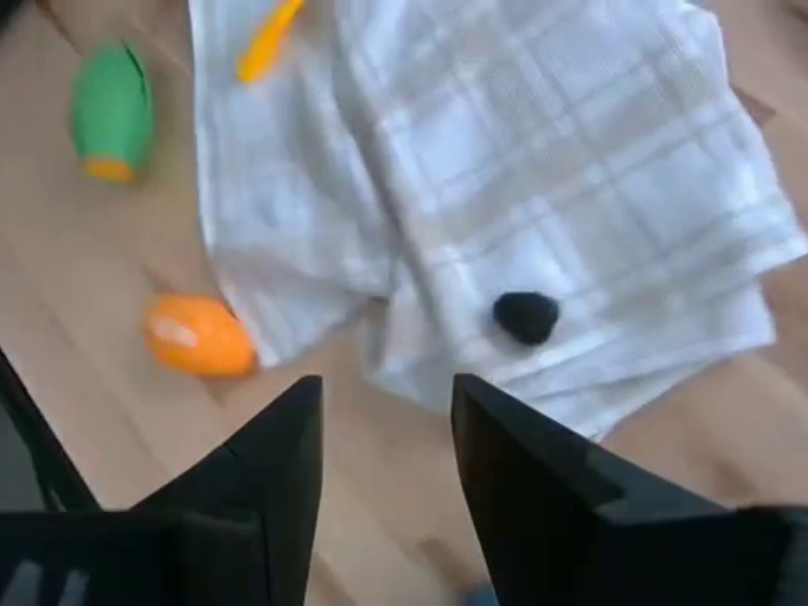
<question>Say how far the tool tip is from the small dark ball near <524, 310>. Use millimeters.</question>
<answer>145mm.</answer>
